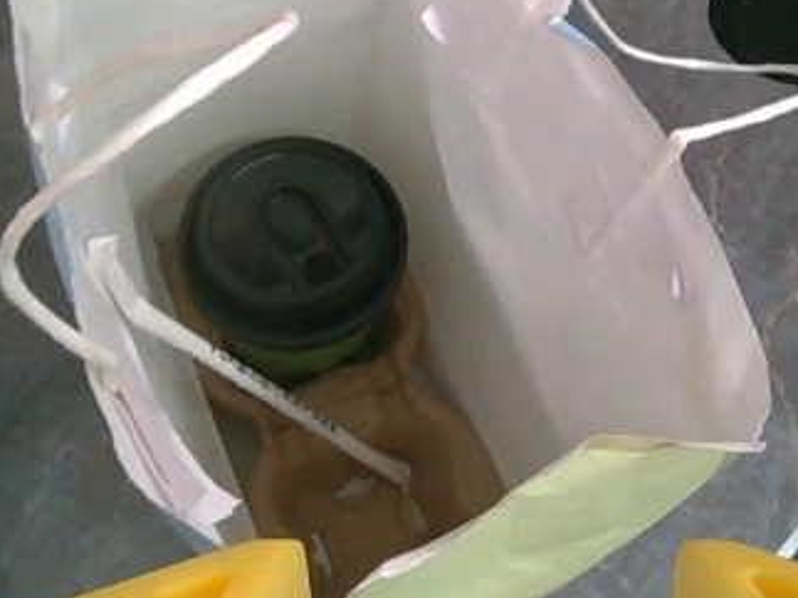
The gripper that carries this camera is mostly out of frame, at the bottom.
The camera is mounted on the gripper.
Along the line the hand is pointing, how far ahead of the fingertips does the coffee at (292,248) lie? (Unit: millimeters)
255
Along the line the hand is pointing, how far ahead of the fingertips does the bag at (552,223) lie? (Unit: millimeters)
204
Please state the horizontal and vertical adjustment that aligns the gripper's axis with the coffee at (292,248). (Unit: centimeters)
7.4 to the left and 9.5 down
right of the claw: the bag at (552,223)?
Yep.
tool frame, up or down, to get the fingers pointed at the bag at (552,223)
down
